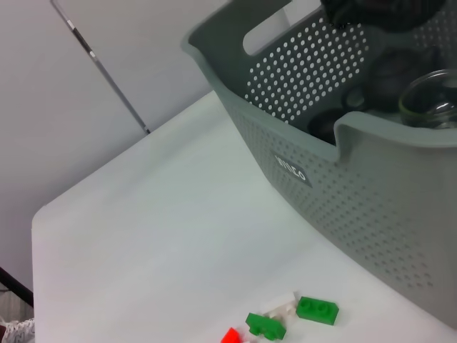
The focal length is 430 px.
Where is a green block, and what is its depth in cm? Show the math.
Pixel: (318, 309)
Edge pixels: (297, 305), (337, 315)
Size in pixels = sqrt((337 - 297)^2 + (315 - 305)^2) = 41 px
Real size ≈ 3.3 cm
Distance = focal length * real size / size in pixels = 430 * 3.3 / 41 = 34.6 cm
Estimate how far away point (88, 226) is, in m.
0.642
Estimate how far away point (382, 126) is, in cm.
19.1
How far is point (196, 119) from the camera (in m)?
0.735
